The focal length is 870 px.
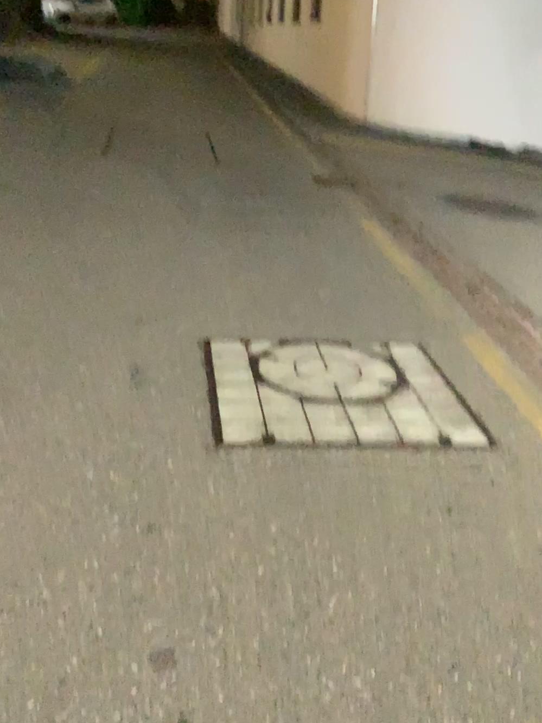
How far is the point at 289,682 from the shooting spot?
223cm

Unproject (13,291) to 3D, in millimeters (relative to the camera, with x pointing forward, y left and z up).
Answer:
(4752, 1412, 383)

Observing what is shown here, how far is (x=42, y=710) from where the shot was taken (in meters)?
2.08

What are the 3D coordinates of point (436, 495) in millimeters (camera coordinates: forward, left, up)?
(3104, -586, -471)

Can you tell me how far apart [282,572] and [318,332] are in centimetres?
206

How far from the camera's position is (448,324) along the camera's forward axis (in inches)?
187

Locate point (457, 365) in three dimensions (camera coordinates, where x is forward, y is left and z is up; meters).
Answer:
(4.22, -0.90, -0.02)

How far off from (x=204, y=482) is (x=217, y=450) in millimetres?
236

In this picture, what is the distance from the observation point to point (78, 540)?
8.92ft

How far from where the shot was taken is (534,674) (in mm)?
2321

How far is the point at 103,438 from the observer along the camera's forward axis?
3.33 metres

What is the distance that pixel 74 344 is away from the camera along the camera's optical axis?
4.15 metres

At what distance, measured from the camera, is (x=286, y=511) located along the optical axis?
2.96 metres

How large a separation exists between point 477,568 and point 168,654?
39.6 inches

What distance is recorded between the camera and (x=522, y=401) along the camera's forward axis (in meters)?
3.87

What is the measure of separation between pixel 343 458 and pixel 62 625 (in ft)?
4.26
